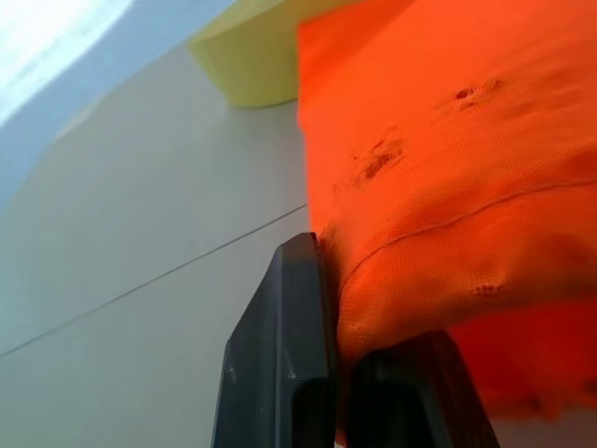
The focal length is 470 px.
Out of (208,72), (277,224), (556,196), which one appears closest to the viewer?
(556,196)

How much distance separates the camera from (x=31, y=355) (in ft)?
0.761

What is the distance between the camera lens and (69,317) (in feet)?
0.778

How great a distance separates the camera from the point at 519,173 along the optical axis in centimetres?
6.2

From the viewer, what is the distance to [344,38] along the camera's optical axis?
8.07 inches

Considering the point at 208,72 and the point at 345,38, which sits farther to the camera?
the point at 208,72

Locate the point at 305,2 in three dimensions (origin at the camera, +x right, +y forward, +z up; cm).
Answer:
(0.3, 22.8, 11.0)

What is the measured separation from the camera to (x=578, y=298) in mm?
56

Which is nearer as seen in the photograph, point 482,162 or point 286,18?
point 482,162

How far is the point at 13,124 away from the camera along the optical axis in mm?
778

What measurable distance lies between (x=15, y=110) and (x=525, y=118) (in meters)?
0.884

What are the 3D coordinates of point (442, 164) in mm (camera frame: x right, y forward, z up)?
(21, 69, 9)

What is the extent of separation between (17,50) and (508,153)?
84.9 cm

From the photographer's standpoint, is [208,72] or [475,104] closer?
[475,104]

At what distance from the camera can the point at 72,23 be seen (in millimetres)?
698

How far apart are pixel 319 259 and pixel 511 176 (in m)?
0.030

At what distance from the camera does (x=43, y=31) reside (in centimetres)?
70.1

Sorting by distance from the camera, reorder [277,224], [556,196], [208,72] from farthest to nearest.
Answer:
[208,72]
[277,224]
[556,196]

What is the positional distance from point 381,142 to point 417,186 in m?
0.021

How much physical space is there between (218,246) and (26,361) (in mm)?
123

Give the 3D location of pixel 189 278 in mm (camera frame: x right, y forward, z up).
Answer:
(-46, 197, -23)

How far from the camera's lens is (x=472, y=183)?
6.4cm
